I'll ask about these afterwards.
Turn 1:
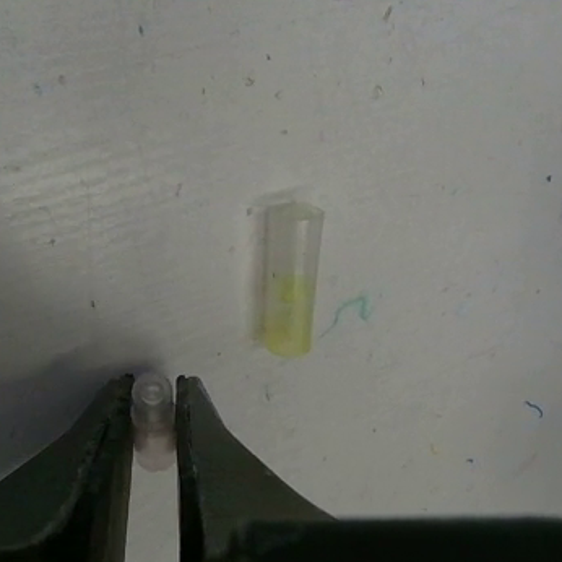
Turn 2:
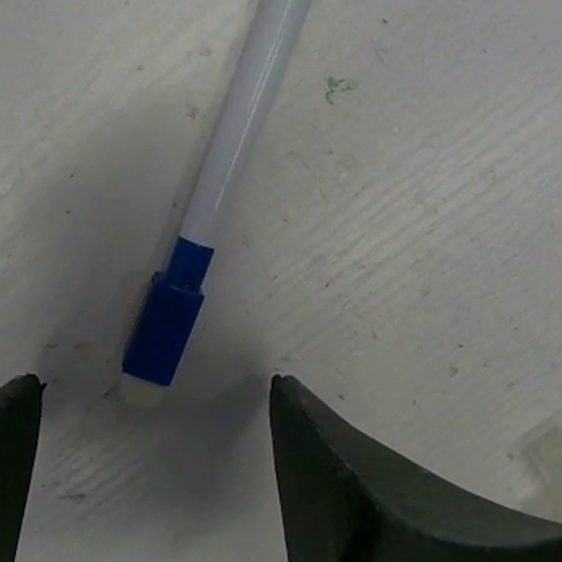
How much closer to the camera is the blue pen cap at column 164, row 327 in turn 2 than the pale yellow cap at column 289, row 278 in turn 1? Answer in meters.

0.022

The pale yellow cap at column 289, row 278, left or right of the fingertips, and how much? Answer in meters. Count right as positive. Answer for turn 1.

0.033

